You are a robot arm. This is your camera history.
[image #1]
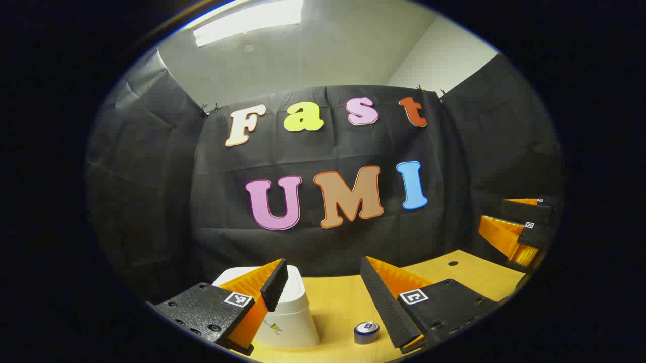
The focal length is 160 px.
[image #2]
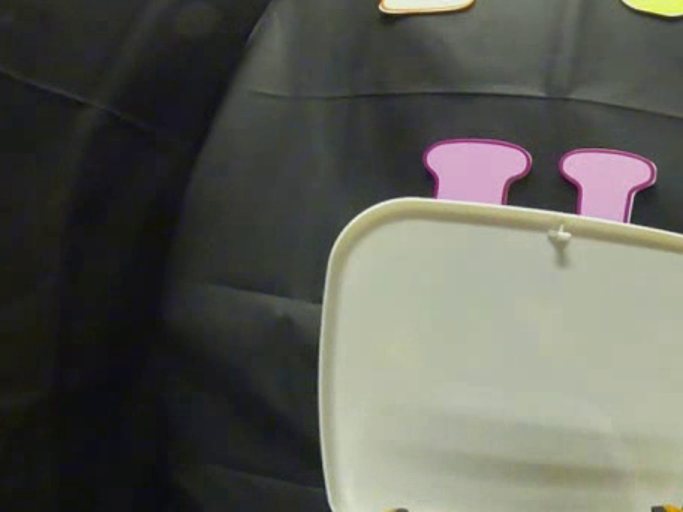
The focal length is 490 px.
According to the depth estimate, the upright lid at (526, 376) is 17cm from the camera.
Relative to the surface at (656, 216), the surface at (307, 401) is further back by 23cm.
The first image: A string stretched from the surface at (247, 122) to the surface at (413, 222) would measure 114cm.
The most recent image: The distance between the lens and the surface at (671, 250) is 16cm.
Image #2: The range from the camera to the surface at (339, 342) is 19cm.
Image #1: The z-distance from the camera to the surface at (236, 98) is 203cm.
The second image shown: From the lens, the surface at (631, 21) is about 52cm away.
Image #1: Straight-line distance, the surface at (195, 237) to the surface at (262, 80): 240cm.
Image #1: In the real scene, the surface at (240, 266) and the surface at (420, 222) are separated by 100cm, point to point.
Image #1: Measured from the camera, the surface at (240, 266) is 70cm away.
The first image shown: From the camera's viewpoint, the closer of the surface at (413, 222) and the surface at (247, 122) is the surface at (413, 222).
